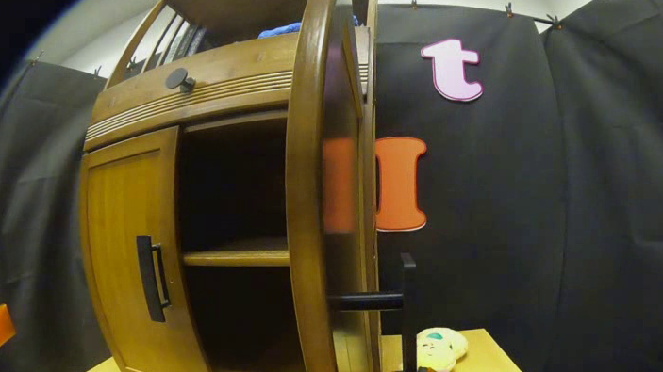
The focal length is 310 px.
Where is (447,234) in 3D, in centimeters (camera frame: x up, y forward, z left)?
(-17.9, 95.0, -39.1)

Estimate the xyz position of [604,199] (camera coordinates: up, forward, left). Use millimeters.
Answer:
(4, 645, -823)

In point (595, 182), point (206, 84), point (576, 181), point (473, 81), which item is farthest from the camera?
point (473, 81)

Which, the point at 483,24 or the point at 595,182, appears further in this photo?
the point at 483,24

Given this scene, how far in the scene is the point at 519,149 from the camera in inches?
35.65

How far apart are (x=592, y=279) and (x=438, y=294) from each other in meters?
0.551

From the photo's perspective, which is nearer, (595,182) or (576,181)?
(595,182)

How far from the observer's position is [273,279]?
0.814 metres

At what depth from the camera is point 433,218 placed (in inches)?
38.16

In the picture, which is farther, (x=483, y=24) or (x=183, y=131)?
(x=483, y=24)

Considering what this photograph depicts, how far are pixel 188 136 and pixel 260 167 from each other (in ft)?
1.130

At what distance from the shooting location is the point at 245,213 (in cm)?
81.2

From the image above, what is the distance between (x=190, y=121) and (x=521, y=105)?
1039mm

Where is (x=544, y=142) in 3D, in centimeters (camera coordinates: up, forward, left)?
(21.8, 87.8, -73.8)

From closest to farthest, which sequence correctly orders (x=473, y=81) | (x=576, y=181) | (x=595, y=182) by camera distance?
(x=595, y=182), (x=576, y=181), (x=473, y=81)

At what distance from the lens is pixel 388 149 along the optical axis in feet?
3.386

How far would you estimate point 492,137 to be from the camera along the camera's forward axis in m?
0.937

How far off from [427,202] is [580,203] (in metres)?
0.543

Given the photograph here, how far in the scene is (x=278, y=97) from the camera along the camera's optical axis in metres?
0.428

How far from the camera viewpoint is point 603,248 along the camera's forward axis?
2.037ft

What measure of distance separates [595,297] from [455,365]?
1.734ft

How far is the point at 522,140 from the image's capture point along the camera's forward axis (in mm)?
905

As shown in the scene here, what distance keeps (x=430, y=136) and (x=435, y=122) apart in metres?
0.059
